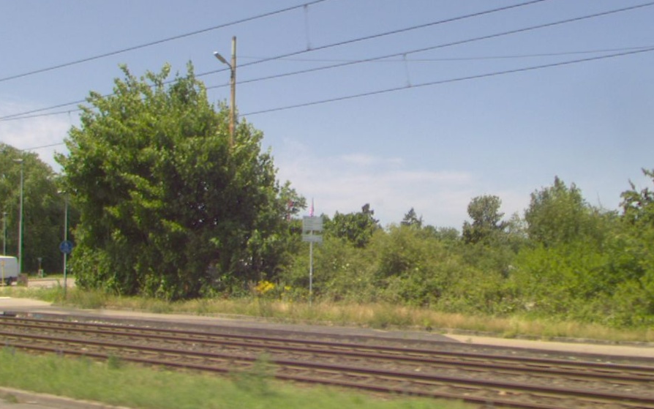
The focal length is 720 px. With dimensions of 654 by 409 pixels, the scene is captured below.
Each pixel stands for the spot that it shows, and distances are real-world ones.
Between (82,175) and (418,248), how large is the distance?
16.1 meters

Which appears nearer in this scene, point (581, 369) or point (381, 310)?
point (581, 369)

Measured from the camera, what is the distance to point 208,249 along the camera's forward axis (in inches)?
1199

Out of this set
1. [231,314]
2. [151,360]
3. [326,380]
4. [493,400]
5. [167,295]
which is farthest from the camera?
[167,295]

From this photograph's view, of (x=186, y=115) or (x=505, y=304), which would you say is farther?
(x=186, y=115)

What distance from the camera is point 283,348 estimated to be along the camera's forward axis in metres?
15.8

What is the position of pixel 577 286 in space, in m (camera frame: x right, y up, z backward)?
(8.05, -2.55, -23.07)

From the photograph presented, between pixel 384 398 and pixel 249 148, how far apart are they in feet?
70.4

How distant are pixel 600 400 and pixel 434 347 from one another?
6.58 metres

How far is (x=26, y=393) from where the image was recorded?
886 cm

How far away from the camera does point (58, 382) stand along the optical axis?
933 centimetres

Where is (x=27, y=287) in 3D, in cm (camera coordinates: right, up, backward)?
(-1676, -447, -3976)

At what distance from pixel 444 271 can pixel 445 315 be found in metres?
2.66

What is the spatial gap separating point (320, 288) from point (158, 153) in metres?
8.48

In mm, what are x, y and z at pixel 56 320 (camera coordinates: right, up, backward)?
(-8877, -3658, -23254)

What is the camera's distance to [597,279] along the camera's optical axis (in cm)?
2292

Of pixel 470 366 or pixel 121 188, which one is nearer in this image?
pixel 470 366

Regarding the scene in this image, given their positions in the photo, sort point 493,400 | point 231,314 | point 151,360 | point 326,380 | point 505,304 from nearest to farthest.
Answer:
point 493,400 → point 326,380 → point 151,360 → point 505,304 → point 231,314

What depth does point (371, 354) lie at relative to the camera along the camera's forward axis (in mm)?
14436

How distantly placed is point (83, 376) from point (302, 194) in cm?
2179

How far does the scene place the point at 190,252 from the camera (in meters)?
30.7

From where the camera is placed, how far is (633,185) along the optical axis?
3874cm

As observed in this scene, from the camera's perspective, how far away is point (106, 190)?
109 feet
